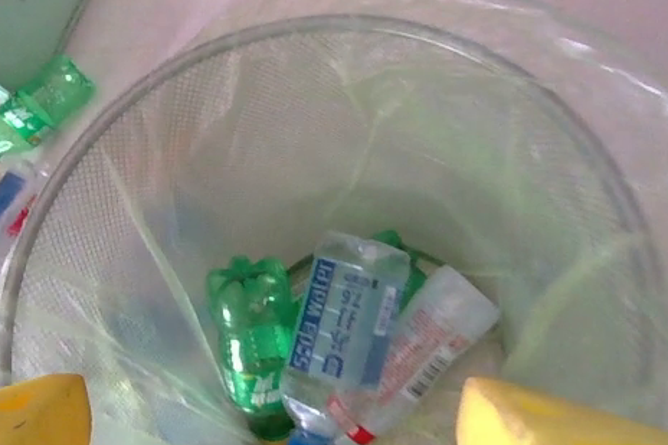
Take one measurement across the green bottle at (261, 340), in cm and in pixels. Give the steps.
True size ≈ 14.5 cm
Edges: (243, 257), (283, 439)
Size in pixels = √((283 − 243)² + (439 − 257)²) = 186 px
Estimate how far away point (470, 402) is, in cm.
9.0
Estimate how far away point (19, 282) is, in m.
0.26
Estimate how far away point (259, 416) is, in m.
0.42
